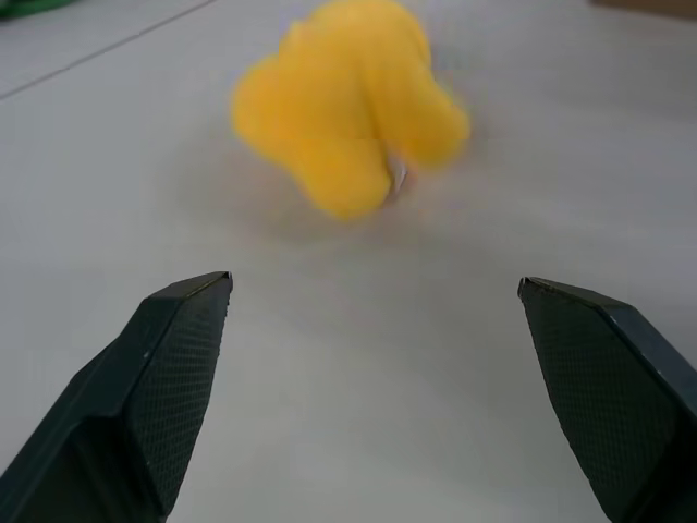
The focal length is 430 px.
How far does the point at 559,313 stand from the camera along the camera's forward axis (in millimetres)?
85

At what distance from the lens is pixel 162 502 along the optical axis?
66mm

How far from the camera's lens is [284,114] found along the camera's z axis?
17.8cm

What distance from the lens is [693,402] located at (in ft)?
0.18

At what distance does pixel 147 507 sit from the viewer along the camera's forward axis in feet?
0.21

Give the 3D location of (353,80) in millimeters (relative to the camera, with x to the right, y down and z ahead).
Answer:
(3, -73, 172)

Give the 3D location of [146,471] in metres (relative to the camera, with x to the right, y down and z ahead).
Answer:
(-0.029, 0.030, 0.061)

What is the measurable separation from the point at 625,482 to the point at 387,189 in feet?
0.47

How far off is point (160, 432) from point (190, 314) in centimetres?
2.0

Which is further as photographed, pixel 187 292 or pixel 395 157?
pixel 395 157

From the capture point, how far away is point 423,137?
0.18m

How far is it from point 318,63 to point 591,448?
157 mm

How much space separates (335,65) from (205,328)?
12.8cm

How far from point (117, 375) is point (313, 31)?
160 millimetres

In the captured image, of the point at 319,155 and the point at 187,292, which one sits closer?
the point at 187,292

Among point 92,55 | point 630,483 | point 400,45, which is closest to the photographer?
point 630,483

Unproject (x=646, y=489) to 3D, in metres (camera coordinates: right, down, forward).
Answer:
(0.044, 0.033, 0.062)

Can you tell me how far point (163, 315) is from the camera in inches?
2.75

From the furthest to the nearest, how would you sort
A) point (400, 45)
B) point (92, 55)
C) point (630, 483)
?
1. point (92, 55)
2. point (400, 45)
3. point (630, 483)

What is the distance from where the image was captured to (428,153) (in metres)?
0.19

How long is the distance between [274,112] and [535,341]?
136 mm

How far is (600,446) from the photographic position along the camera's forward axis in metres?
0.07

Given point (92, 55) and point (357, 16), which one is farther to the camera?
point (92, 55)
